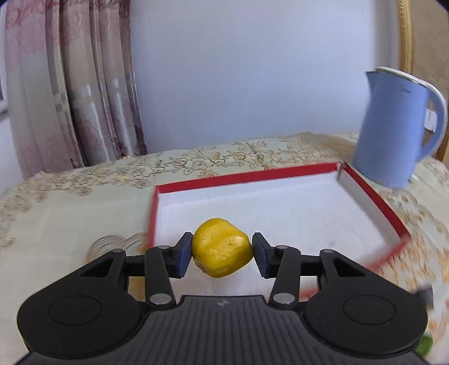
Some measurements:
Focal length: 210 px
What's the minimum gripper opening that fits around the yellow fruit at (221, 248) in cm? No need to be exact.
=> Approx. 4 cm.
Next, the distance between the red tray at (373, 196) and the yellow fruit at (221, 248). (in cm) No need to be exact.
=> Approx. 27 cm.
